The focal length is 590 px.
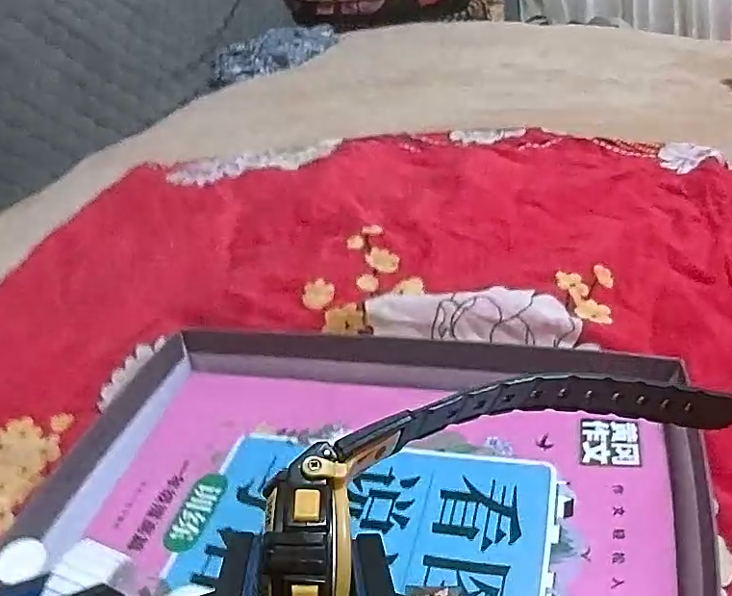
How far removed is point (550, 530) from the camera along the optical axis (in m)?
0.24

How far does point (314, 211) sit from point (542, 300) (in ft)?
0.80

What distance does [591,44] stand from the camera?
120.5cm

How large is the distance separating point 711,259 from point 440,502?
1.000ft

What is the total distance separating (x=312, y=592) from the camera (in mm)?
101

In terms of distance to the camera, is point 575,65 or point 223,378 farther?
point 575,65

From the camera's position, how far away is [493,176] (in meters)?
0.54

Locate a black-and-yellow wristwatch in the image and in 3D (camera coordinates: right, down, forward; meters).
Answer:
(306, 555), at (-0.011, 0.048, 0.103)

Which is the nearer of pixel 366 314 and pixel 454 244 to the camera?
pixel 366 314

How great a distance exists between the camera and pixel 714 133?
0.67m

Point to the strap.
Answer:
[532, 397]

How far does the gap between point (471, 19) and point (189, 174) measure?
4.637ft

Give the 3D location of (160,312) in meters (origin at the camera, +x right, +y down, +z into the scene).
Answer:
(-0.157, 0.008, 0.438)

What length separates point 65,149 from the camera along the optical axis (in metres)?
0.93

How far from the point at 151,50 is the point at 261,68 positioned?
0.27m

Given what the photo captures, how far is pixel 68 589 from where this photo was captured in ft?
0.49

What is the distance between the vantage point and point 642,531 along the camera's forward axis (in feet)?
0.74

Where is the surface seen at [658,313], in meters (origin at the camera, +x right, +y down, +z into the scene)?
(0.198, 0.004, 0.368)

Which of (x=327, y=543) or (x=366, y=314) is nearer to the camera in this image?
(x=327, y=543)
